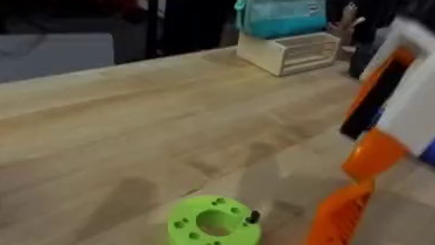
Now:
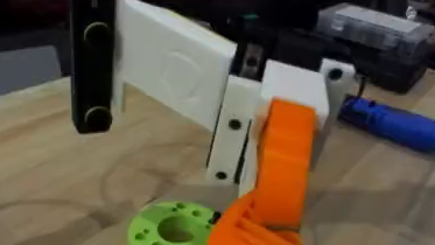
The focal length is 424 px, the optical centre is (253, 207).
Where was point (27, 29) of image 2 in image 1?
[87, 15]
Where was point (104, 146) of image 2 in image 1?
[151, 134]
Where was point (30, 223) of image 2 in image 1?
[76, 197]
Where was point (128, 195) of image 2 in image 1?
[170, 184]
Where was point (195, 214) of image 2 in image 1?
[233, 210]
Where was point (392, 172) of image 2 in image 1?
[432, 197]
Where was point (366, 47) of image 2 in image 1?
hidden
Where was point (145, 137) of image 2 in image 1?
[192, 130]
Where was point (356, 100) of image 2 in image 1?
hidden
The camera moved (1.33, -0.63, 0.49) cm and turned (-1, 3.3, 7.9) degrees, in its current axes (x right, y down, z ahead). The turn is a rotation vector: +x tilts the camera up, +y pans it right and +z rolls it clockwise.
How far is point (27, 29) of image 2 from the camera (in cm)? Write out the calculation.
Same point in image 1: (87, 15)
Lens distortion: small
Without the rotation = (87, 15) rotated by (1, -3.3, -7.9) degrees = (30, 28)
Parallax in x = 30 - 27 = 3 px, too small to triangulate
Estimated depth: about 155.6 cm
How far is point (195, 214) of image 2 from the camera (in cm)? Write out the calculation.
Same point in image 1: (233, 210)
Lens distortion: small
Without the rotation = (233, 210) rotated by (1, -3.3, -7.9) degrees = (209, 207)
Parallax in x = 209 - 195 = 14 px
Pixels from centre = 209 - 253 = -44 px
Depth = (focal length * move right - pixels from centre * move ahead) / parallax = (424 * 1.33 - (-44) * 0.49) / 14 = (563.92 - (-21.56)) / 14 = 585.48 / 14 = 41.8 cm
